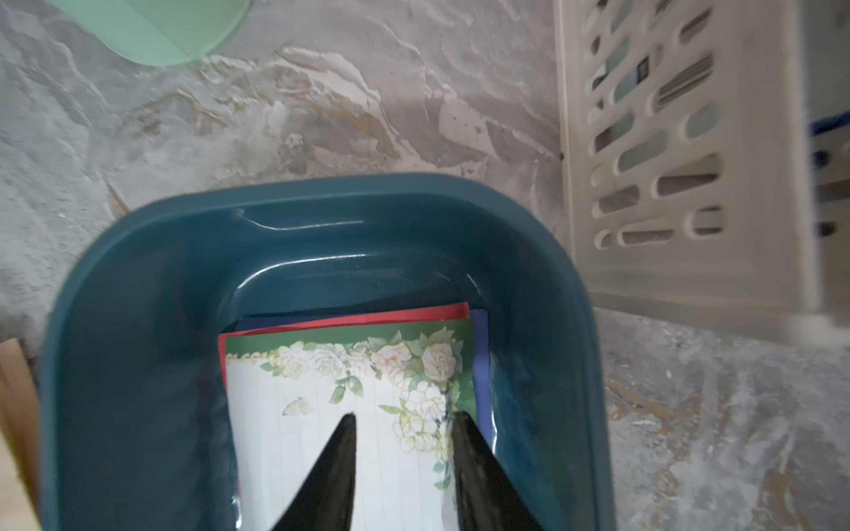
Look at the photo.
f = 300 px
In the wrist camera view, aligning the jaws with the dark teal plastic storage box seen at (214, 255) takes a move of 8.2 cm left and 3.4 cm up.
Along the tool axis, the dark teal plastic storage box sits beyond the tool tip by 5.0 cm.
In camera coordinates, the green-bordered floral stationery sheet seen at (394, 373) has a depth of 13.3 cm.
